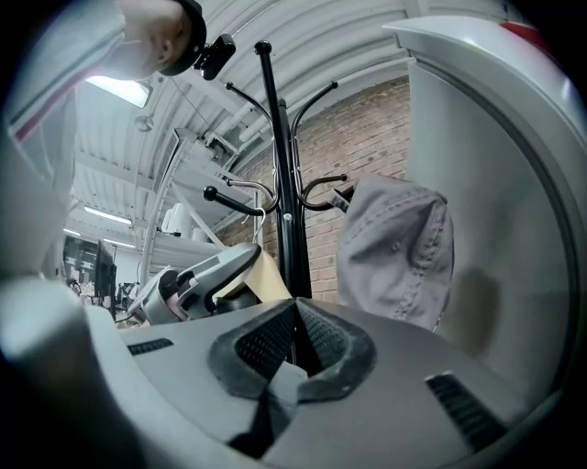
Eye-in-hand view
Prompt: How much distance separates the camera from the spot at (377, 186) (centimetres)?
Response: Approx. 11.5 centimetres

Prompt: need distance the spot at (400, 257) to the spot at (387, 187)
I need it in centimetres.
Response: Approx. 6.3 centimetres

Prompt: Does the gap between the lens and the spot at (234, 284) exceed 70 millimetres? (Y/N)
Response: Y

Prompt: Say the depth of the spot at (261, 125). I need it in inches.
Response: Approx. 40.3 inches

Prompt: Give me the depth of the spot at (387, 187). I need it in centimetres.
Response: Approx. 10.8 centimetres

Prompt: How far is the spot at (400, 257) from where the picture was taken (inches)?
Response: Approx. 3.9 inches

